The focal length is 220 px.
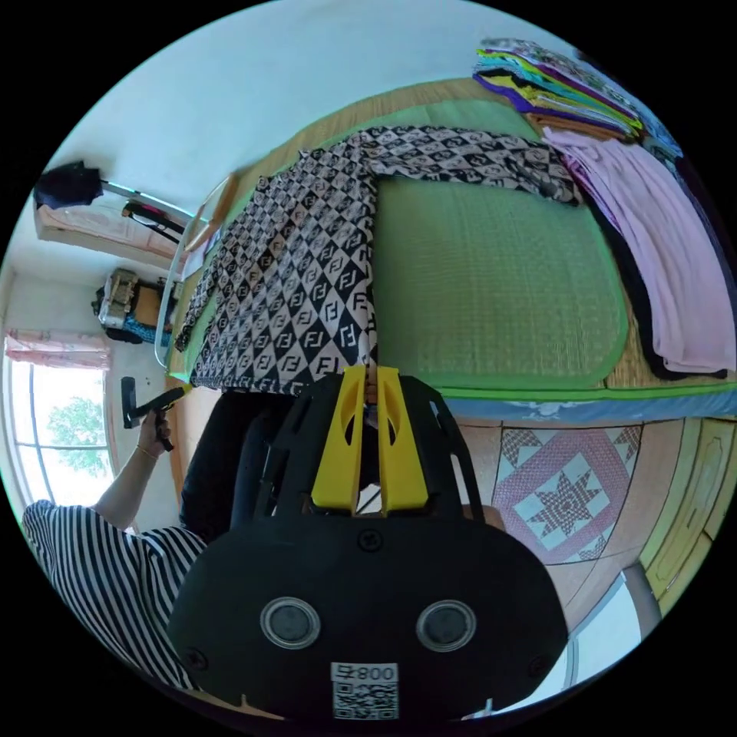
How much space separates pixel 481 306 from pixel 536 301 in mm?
75

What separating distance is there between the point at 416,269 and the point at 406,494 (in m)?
0.320

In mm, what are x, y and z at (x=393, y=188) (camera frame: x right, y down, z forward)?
(42, -373, 332)

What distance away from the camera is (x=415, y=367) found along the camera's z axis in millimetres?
296

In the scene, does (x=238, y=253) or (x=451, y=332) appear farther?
(x=238, y=253)

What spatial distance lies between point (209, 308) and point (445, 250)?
839mm

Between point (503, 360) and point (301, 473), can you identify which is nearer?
point (301, 473)

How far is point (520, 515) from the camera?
2.128ft

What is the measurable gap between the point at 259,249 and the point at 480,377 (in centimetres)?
62.4

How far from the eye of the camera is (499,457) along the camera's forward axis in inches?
28.31

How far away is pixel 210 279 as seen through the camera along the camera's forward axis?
2.103 ft

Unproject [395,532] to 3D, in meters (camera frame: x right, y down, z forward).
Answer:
(0.006, 0.039, 0.047)

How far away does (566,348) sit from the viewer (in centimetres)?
20.3

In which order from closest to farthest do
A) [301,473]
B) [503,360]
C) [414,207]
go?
[301,473] → [503,360] → [414,207]

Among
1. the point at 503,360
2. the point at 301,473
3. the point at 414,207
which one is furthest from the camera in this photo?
the point at 414,207

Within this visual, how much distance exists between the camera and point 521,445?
68.2cm

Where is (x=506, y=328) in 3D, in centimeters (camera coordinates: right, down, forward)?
(17.1, -6.2, 24.2)

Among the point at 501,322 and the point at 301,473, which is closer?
the point at 301,473

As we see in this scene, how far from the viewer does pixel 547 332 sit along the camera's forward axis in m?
0.216

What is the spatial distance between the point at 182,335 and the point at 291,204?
2.504 feet

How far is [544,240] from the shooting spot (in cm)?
21.2

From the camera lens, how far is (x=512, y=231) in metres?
0.235

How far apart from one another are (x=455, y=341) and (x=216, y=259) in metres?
0.862
